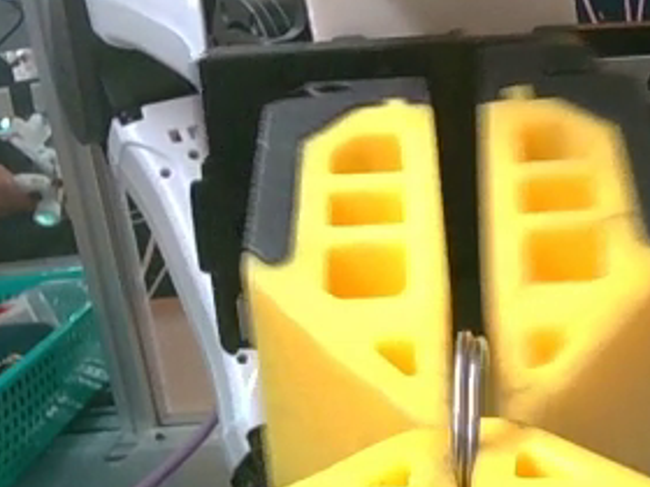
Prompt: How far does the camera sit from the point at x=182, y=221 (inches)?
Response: 19.2 inches

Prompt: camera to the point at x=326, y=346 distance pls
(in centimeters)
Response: 10.6 centimeters

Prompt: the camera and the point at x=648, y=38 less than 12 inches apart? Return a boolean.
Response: true

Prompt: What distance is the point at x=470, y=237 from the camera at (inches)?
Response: 6.7 inches

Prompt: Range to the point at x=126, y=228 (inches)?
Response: 31.7 inches

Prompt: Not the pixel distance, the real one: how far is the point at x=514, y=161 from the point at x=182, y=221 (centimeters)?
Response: 37.1 centimeters

